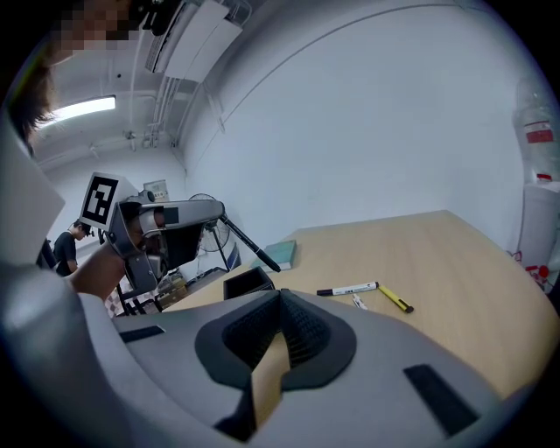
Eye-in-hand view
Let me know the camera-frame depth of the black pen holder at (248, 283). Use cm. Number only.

27.2

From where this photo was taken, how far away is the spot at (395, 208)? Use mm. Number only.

613

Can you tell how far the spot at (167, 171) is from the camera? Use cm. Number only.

209.5

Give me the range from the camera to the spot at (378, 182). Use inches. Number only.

25.0

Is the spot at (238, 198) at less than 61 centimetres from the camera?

no

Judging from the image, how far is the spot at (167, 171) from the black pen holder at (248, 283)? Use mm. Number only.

3122

